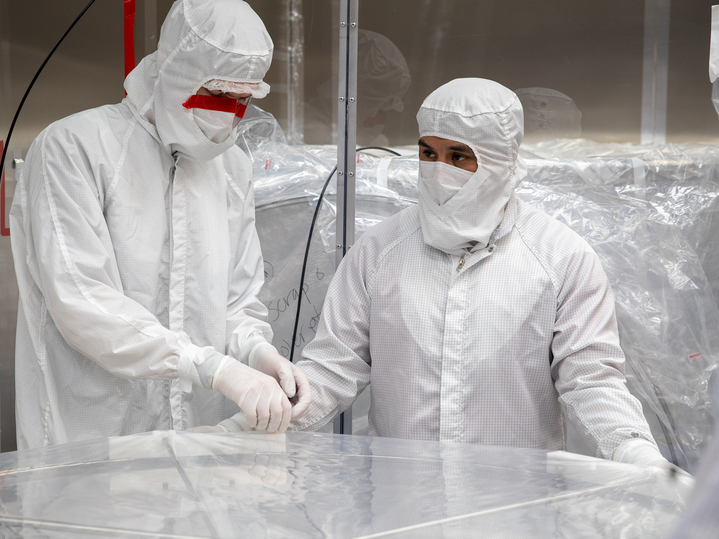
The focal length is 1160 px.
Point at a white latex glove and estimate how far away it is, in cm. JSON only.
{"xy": [643, 455], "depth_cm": 235.3}
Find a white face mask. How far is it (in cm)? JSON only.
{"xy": [442, 180], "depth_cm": 268.6}
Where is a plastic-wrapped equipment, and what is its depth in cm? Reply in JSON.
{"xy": [583, 195], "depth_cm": 336.7}
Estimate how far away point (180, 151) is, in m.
2.698
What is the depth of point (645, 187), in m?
3.339
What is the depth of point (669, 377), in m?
3.013
